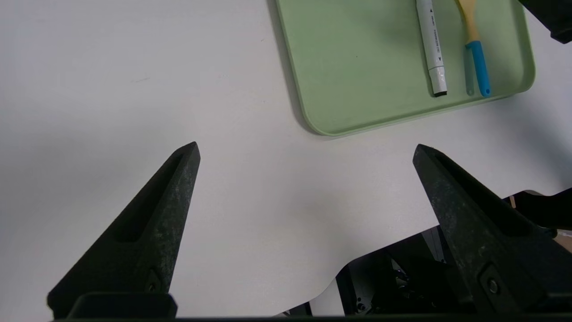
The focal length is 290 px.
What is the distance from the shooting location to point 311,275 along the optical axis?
31.1 centimetres

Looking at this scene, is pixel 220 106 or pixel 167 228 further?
pixel 220 106

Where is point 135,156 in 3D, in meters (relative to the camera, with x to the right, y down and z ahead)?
(-0.138, -0.006, 0.264)

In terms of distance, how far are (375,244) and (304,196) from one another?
0.351 ft

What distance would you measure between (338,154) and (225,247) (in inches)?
6.22

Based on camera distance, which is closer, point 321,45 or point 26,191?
point 26,191

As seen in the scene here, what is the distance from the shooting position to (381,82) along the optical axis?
34.8 centimetres

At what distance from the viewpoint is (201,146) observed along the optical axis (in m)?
0.282

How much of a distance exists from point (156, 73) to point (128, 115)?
1.88 inches

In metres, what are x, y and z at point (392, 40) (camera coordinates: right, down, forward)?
(0.132, -0.152, 0.355)

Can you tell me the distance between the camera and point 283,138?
30.9 centimetres

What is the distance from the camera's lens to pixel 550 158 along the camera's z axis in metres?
0.438

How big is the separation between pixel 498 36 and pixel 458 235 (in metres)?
0.455

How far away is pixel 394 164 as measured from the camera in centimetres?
35.0

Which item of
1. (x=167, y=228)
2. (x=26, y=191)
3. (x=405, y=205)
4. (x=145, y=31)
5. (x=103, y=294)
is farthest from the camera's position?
(x=405, y=205)

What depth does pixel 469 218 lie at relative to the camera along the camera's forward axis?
0.090 meters

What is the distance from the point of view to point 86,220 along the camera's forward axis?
249mm

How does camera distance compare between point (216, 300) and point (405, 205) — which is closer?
point (216, 300)

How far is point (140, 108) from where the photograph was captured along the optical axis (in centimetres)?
26.7

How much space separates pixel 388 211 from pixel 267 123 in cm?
17.8

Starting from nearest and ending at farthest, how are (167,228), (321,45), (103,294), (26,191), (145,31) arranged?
(103,294) → (167,228) → (26,191) → (145,31) → (321,45)

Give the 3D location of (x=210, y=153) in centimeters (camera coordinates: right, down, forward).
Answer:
(-7.4, -1.0, 28.5)

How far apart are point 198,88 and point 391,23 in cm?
25.1
